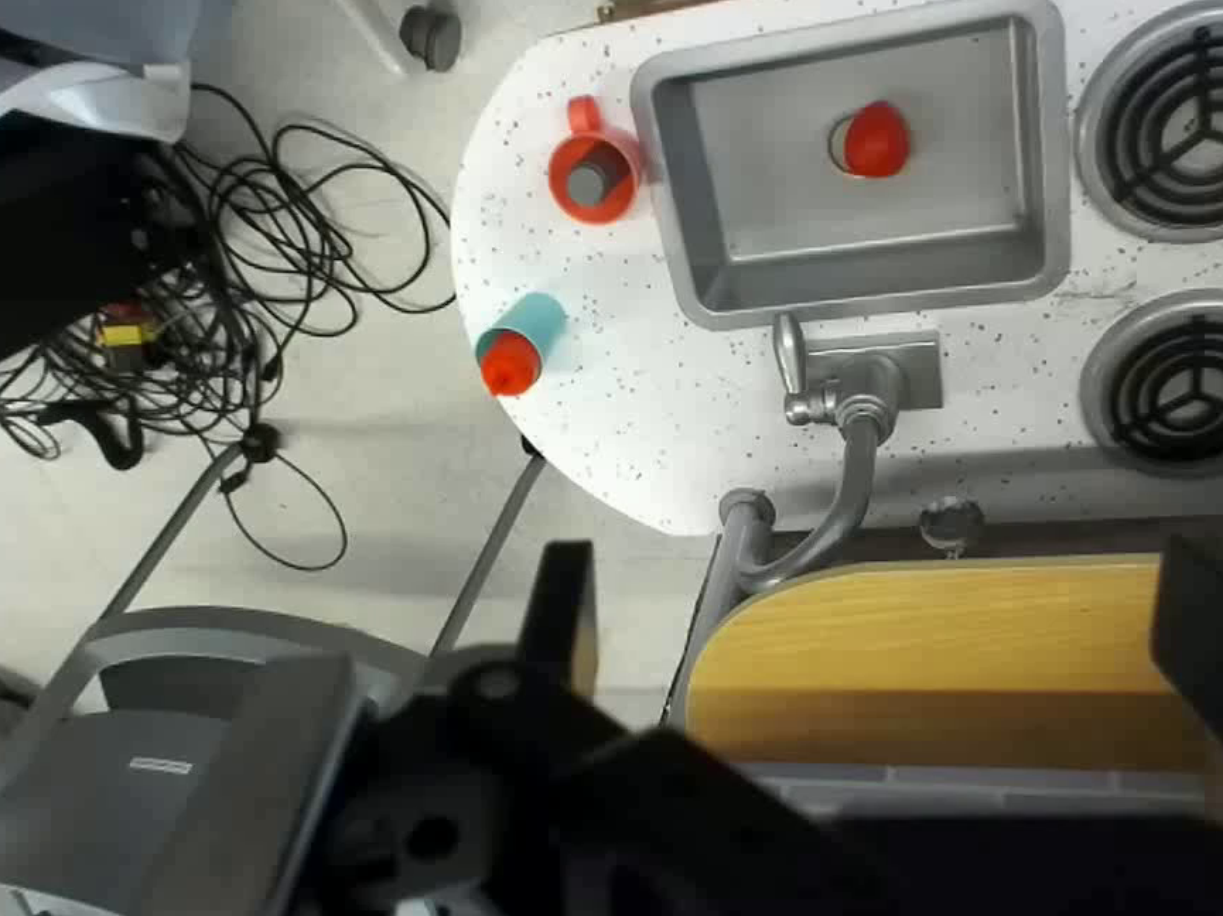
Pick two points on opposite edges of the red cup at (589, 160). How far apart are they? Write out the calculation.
Physical span: about 5.3 cm
Edge pixels: (556, 149), (638, 176)
Span in pixels = sqrt((638 - 556)^2 + (176 - 149)^2) = 86 px
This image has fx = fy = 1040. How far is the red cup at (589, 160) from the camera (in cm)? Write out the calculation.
Distance from the camera = focal length * physical span / span in pixels = 1040 * 5.3 / 86 = 64.1 cm
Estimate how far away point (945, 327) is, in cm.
67.7
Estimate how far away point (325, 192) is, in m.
1.377
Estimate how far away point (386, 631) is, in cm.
183.7
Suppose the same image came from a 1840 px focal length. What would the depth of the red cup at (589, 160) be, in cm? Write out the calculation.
Distance from the camera = focal length * physical span / span in pixels = 1840 * 5.3 / 86 = 113.4 cm
